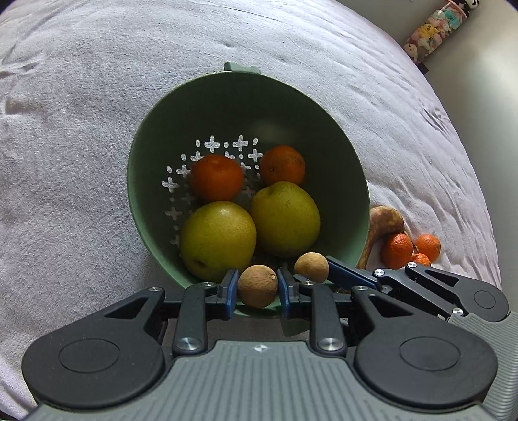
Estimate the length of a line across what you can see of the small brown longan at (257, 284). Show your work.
Physical span ≈ 2.6 cm
Opposite edges: (257, 264), (257, 308)
Span in pixels = 308 − 264 = 44 px
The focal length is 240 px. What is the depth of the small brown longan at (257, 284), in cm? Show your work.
Depth = focal length × physical span ÷ span in pixels = 240 × 2.6 ÷ 44 = 14.2 cm
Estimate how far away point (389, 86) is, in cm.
53.3
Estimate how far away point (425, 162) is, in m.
0.435
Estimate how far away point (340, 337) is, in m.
0.064
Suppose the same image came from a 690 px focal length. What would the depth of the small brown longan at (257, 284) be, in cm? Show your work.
Depth = focal length × physical span ÷ span in pixels = 690 × 2.6 ÷ 44 = 40.8 cm
